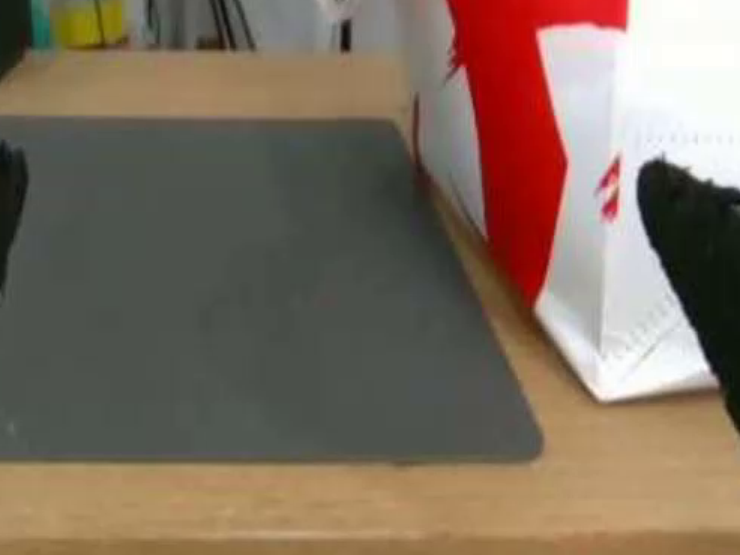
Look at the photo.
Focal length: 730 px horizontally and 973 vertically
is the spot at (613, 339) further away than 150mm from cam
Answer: Yes
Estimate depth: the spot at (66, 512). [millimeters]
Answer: 281mm
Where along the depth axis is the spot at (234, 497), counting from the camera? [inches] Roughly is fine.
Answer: 12in
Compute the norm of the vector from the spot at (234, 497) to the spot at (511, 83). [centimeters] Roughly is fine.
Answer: 19cm
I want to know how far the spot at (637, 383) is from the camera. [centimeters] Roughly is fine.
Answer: 36cm
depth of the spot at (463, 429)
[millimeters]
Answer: 343mm
